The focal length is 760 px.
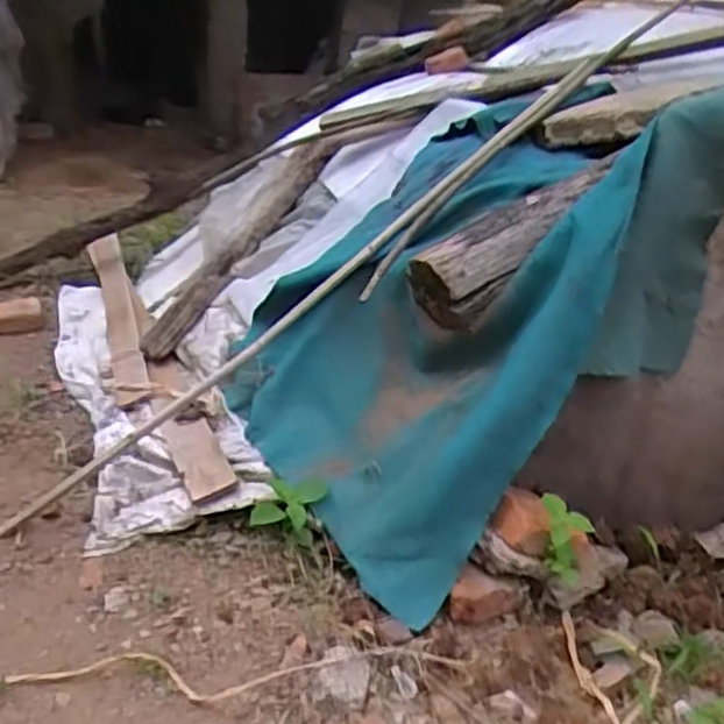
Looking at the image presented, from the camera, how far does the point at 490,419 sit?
113.0 cm

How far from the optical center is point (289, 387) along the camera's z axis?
1445mm

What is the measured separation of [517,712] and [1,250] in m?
2.075

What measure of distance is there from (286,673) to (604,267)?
70.6 cm

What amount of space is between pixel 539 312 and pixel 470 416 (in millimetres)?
189

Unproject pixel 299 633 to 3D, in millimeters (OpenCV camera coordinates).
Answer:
(-87, 381, 1065)

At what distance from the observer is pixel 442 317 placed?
46.76 inches

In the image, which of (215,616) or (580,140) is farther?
(580,140)

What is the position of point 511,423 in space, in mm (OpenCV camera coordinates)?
(217, 89, 1100)

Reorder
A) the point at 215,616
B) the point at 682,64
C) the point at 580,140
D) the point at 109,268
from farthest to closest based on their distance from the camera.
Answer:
the point at 109,268, the point at 682,64, the point at 580,140, the point at 215,616

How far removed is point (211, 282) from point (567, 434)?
867 millimetres

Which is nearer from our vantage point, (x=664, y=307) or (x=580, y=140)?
(x=664, y=307)

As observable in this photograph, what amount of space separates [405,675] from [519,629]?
213mm

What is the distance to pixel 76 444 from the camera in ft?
4.927

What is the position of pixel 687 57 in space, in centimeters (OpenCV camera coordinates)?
(65.2, -61.0, 152.1)

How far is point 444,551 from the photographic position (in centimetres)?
114.2

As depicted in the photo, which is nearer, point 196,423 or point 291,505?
point 291,505

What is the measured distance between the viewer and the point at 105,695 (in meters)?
1.001

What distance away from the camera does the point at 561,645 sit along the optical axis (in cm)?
112.9

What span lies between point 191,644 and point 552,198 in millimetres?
878

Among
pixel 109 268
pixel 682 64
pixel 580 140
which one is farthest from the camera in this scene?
pixel 109 268

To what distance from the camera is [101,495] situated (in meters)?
1.356

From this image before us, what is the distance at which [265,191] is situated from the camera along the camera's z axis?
1961mm
